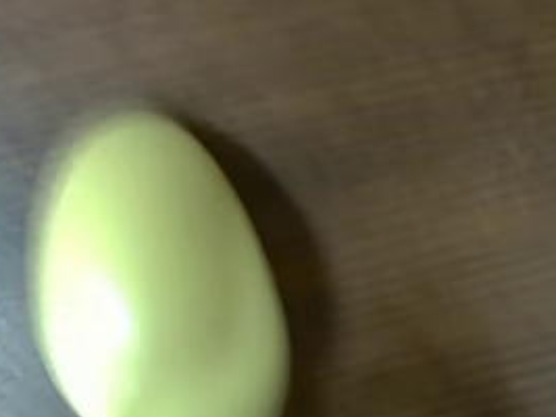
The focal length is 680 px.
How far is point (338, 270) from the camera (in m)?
0.098
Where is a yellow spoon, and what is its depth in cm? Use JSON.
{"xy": [157, 299], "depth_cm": 8.9}
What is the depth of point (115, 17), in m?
0.097
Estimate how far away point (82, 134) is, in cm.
9.9
